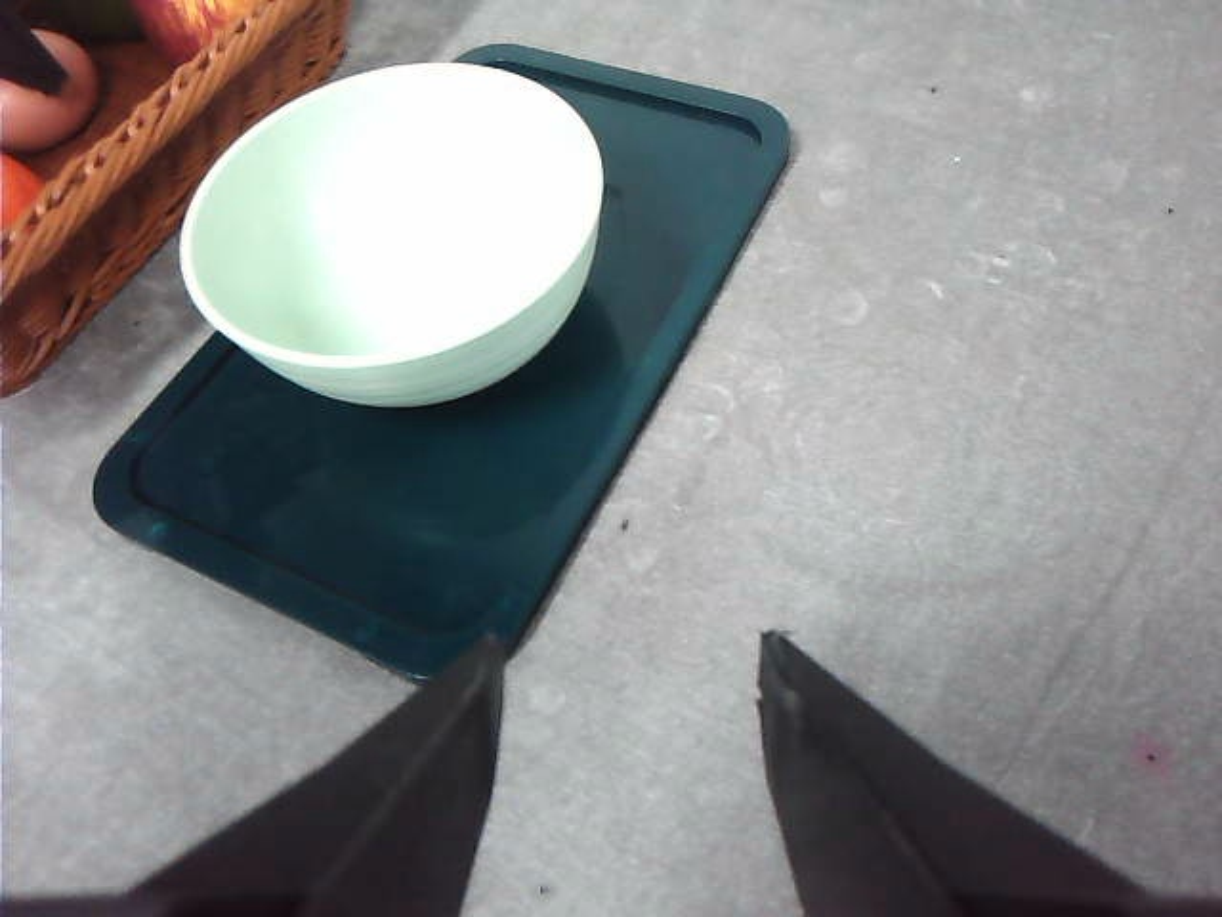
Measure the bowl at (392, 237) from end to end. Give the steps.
Real size: about 12.8 cm
Endpoints: (188, 208), (592, 253)
Size in the image = sqrt((592 - 188)^2 + (253 - 208)^2) = 406 px
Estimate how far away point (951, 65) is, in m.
0.377
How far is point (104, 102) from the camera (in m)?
0.403
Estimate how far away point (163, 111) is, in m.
0.300
